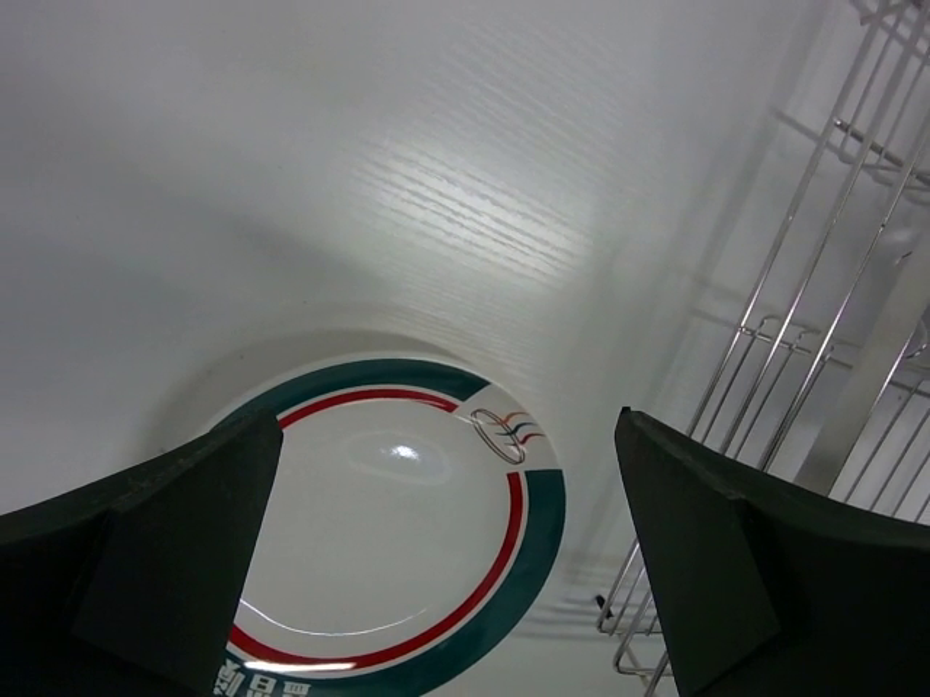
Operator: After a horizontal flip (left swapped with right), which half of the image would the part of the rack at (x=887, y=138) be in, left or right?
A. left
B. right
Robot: A. left
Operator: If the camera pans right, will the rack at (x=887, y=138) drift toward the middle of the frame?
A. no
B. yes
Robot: B. yes
